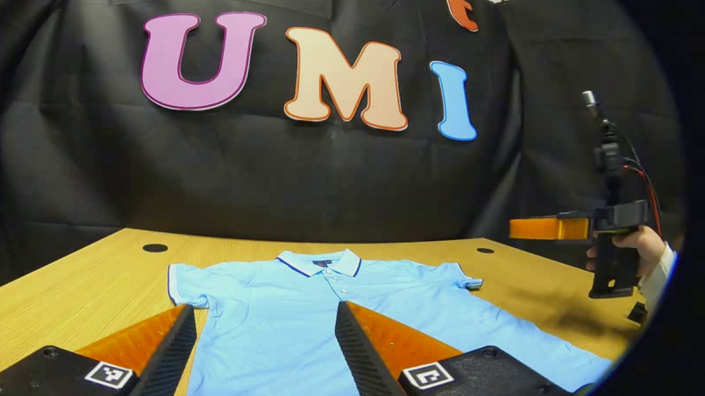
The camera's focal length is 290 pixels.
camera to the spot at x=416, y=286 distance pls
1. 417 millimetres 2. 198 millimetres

1

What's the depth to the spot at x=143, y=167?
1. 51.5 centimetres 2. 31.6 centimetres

1

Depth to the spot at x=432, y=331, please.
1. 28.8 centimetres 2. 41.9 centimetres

1

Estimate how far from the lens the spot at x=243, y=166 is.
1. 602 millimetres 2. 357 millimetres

1

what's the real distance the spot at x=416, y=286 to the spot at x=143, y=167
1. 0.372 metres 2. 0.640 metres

2

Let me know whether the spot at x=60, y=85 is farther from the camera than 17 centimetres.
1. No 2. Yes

2

